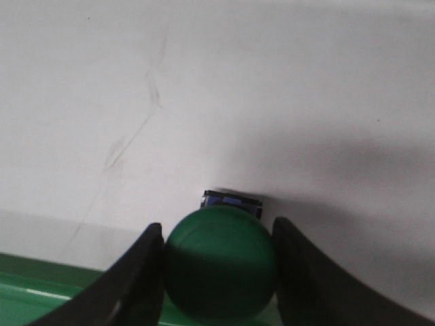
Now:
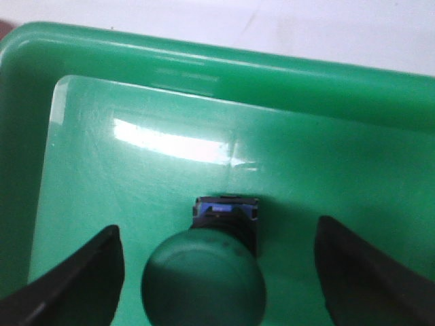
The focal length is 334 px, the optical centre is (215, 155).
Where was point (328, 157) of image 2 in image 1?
out of view
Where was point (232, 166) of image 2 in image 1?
out of view
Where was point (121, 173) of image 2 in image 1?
out of view
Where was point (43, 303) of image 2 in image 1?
on the gripper
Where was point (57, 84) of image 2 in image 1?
out of view
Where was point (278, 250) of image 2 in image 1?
out of view
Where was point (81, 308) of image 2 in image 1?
on the gripper
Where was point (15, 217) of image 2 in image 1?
out of view
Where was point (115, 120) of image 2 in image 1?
out of view
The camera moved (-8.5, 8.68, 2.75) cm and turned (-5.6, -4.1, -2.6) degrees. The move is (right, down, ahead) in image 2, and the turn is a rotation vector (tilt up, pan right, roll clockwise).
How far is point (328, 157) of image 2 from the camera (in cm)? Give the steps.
Match in image 1: out of view, so can't triangulate
Estimated depth ≈ 17.0 cm
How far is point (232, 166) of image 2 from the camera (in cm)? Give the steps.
Match in image 1: out of view, so can't triangulate
Estimated depth ≈ 17.7 cm
